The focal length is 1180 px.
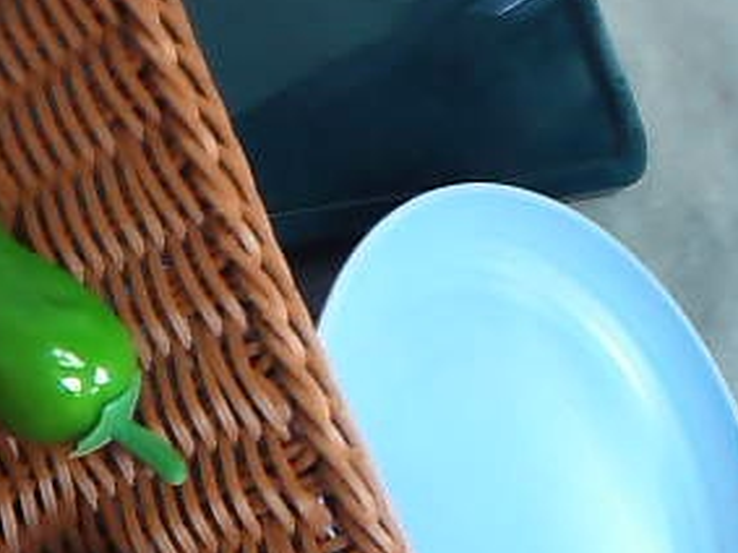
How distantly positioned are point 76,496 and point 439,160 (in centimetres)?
17.8

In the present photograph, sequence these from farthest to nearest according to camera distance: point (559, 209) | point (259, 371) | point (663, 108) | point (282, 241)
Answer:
point (663, 108)
point (559, 209)
point (282, 241)
point (259, 371)

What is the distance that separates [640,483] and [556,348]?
0.06m

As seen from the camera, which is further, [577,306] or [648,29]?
[648,29]

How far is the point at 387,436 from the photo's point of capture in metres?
0.34

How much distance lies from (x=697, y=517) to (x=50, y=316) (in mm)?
252

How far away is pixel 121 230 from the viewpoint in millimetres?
254

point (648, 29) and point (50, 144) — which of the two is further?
point (648, 29)

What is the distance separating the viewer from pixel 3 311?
0.23 meters

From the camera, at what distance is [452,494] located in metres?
0.34

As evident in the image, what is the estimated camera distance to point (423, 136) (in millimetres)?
387

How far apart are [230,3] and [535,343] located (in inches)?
5.66

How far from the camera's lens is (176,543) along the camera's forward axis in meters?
0.25

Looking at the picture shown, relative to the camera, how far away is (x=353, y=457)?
0.799 ft

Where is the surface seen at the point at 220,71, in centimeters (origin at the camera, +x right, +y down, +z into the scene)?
(-4.1, -5.7, 33.9)

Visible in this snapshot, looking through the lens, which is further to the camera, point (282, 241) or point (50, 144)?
point (282, 241)

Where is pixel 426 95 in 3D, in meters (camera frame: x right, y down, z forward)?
(0.019, -0.060, 0.396)

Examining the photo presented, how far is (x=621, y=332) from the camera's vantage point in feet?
1.34

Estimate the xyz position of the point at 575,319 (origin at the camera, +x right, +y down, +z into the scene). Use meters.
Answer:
(0.071, 0.015, 0.402)

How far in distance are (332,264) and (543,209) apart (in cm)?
7.7

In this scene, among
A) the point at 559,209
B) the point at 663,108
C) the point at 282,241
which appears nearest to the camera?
the point at 282,241

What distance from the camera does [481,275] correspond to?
1.241 feet

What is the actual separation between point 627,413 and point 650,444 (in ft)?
0.04
